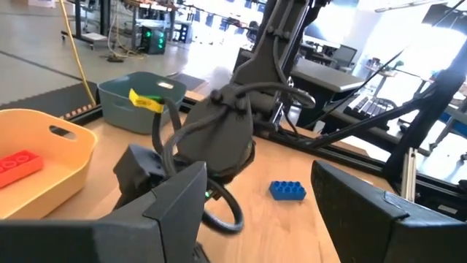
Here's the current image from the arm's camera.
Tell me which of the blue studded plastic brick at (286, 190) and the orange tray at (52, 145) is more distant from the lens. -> The blue studded plastic brick.
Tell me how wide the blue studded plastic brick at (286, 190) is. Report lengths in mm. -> 35 millimeters.
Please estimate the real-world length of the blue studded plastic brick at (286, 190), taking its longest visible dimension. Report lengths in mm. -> 68 millimeters.
